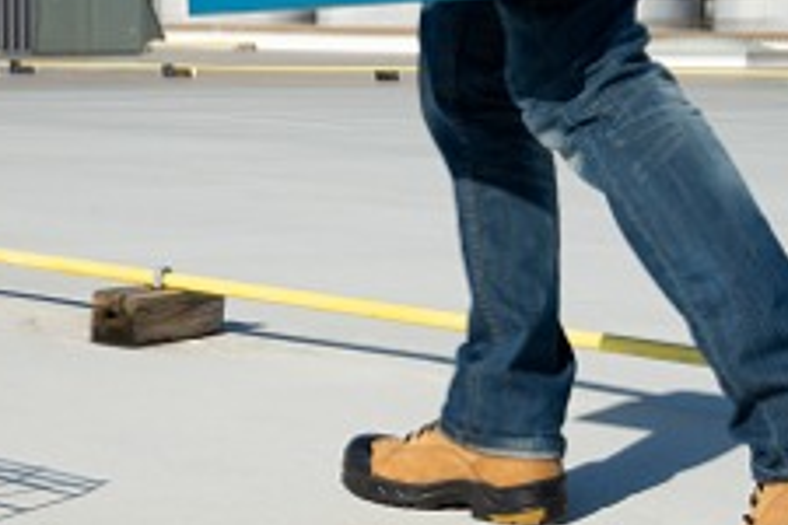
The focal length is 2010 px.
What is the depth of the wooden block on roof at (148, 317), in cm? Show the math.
Opposite edges: (90, 317), (224, 317)
Actual size ≈ 27.6 cm
Size in pixels = 224 - 90 = 134 px
Depth = focal length * actual size / size in pixels = 2010 * 27.6 / 134 = 414.0 cm
